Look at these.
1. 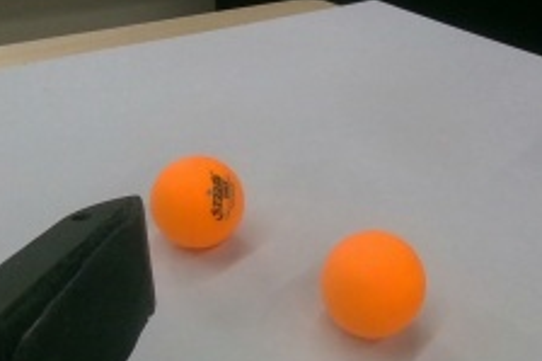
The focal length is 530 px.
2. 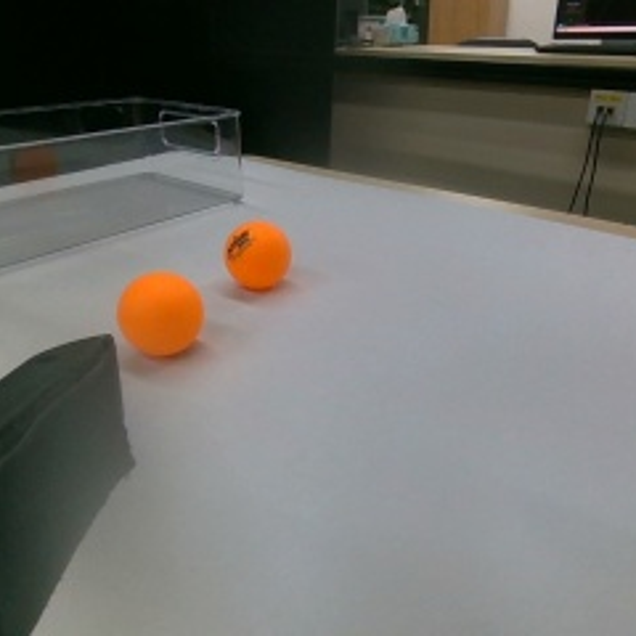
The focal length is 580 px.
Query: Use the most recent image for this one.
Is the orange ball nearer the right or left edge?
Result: left
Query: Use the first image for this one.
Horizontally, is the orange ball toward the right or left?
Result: right
